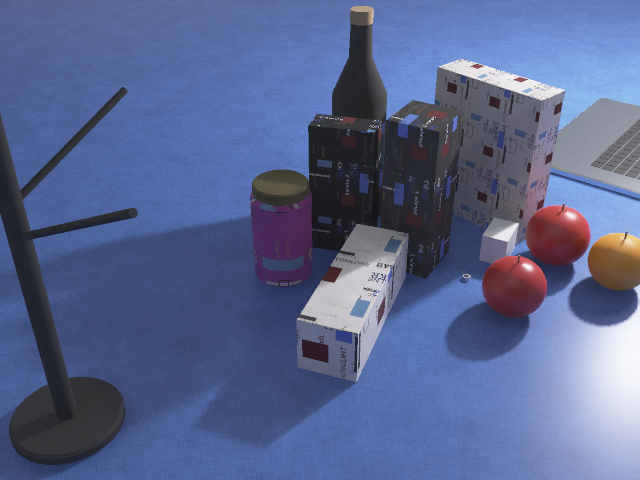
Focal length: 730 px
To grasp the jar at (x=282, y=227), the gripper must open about 7.3 centimetres.
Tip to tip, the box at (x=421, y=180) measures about 22.0 centimetres.
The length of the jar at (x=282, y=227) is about 14.8 centimetres.
